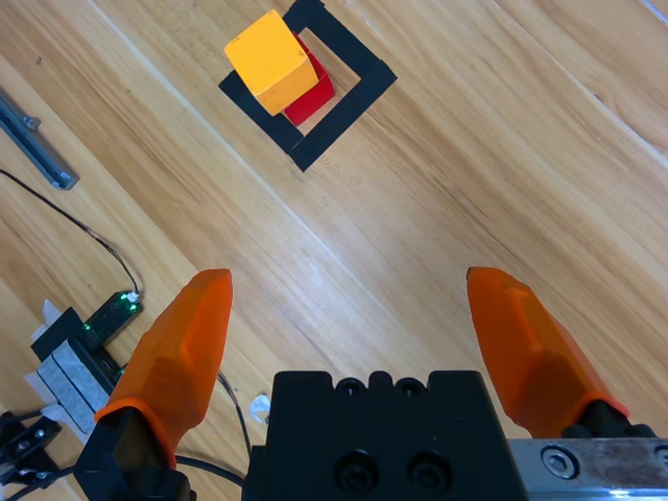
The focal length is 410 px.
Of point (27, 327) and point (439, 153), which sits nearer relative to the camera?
point (439, 153)

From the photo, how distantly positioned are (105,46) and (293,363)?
0.313m

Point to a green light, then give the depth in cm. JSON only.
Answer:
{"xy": [103, 313], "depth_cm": 34.1}

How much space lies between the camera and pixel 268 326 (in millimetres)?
333

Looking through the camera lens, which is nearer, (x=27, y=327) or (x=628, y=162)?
(x=628, y=162)

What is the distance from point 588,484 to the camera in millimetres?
70

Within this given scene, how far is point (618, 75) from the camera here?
0.290m

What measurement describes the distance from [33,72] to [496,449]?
455mm

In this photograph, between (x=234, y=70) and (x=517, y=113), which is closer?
(x=517, y=113)

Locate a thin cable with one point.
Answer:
(84,227)

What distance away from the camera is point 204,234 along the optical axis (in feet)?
1.112

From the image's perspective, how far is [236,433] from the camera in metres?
0.340

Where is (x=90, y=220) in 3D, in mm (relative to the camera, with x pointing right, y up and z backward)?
(-212, 33, -353)

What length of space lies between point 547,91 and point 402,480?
1.043 ft

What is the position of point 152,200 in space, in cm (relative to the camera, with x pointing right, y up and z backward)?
(-15.3, 4.9, -34.4)

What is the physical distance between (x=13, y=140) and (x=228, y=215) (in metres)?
0.200

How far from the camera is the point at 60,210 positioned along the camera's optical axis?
1.166 ft

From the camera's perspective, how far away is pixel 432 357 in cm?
31.6

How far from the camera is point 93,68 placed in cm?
34.9
